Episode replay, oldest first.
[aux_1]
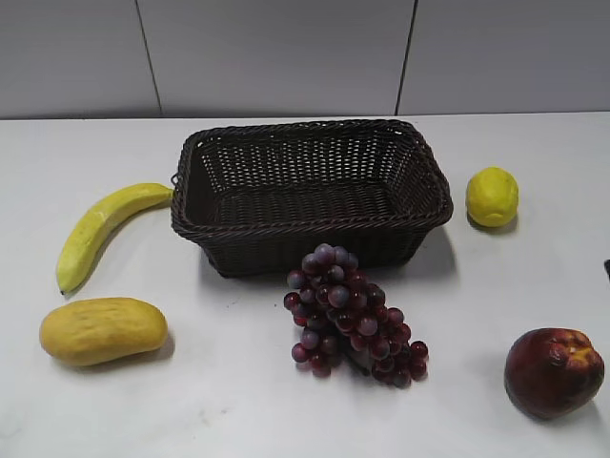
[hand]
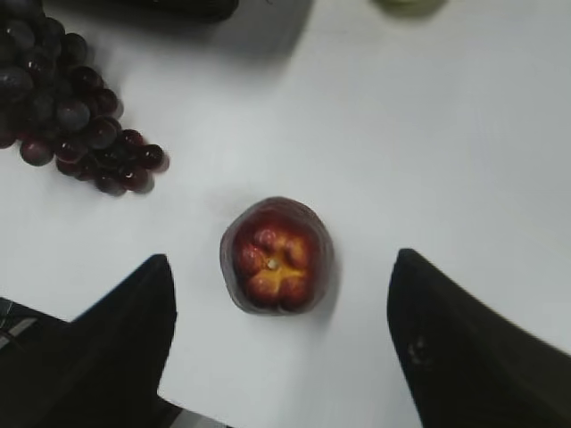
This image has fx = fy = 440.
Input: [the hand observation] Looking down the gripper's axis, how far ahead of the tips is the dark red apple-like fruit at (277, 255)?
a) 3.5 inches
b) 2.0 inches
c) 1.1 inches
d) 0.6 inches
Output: a) 3.5 inches
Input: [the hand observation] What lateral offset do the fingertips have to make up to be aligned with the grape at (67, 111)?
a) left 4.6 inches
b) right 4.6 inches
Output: a) left 4.6 inches
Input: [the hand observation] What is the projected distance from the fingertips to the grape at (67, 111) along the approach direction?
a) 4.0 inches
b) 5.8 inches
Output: b) 5.8 inches
